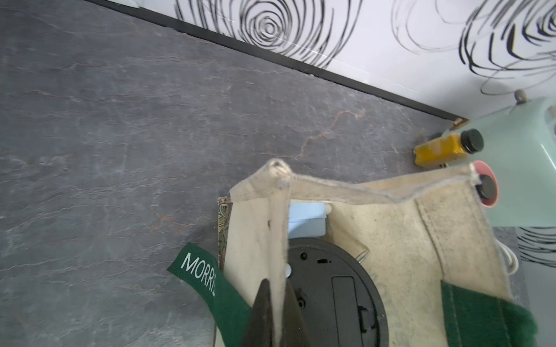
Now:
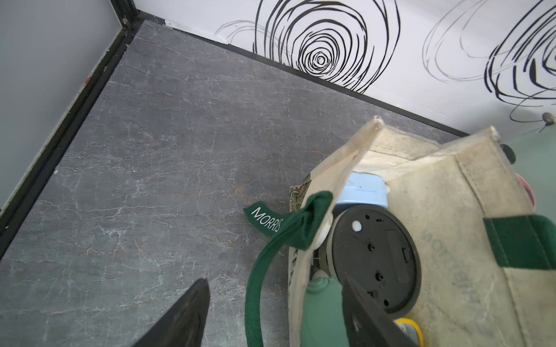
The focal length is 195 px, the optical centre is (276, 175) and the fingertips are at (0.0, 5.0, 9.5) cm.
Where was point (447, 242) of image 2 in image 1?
[393, 290]
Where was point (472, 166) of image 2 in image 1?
[437, 214]
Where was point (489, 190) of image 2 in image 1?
[455, 249]
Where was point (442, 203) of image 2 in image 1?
[393, 244]
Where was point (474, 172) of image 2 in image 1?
[438, 223]
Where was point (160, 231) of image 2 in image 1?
[55, 294]
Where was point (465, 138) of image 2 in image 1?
[432, 175]
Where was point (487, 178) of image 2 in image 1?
[455, 233]
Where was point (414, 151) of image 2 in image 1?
[355, 198]
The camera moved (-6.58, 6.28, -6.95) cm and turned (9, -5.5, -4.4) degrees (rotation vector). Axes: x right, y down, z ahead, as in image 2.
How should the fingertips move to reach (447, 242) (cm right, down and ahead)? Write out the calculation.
In image 1: (393, 290)
Lens distortion: small
With the camera's turn undone = (393, 290) rotated by (-9, 5.5, 4.4) degrees = (425, 358)
Parallax in y = 358 − 242 = 116 px
Pixels from centre = 358 − 175 = 183 px
Depth = (focal length × move down − pixels from centre × move ahead) ÷ parallax = (195 × 6.28 − 183 × (-6.95)) ÷ 116 = (1224.6 − (-1271.85)) ÷ 116 = 2496.45 ÷ 116 = 21.5 cm
Right of the camera ≈ 19.0 cm
Down from the camera ≈ 6.9 cm
From the fingertips = (right, down, depth) − fingertips = (19.0, 6.9, 21.5) − (0.0, 5.0, 9.5) = (19.0, 1.9, 12.0) cm
Would the fingertips close on that exact spot? no
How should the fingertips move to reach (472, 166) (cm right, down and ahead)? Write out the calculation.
In image 1: (437, 214)
Lens distortion: small
With the camera's turn undone = (437, 214) rotated by (-9, 5.5, 4.4) degrees = (476, 268)
Parallax in y = 268 − 166 = 102 px
Pixels from centre = 268 − 175 = 93 px
Depth = (focal length × move down − pixels from centre × move ahead) ÷ parallax = (195 × 6.28 − 93 × (-6.95)) ÷ 102 = (1224.6 − (-646.35)) ÷ 102 = 1870.95 ÷ 102 = 18.3 cm
Right of the camera = (x − centre x) × depth ÷ focal length = (472 − 276) × 18.3 ÷ 195 = 18.4 cm
Down from the camera = (y − centre y) × depth ÷ focal length = (166 − 175) × 18.3 ÷ 195 = -0.8 cm
From the fingertips = (right, down, depth) − fingertips = (18.4, -0.8, 18.3) − (0.0, 5.0, 9.5) = (18.4, -5.8, 8.8) cm
Would the fingertips close on that exact spot? no
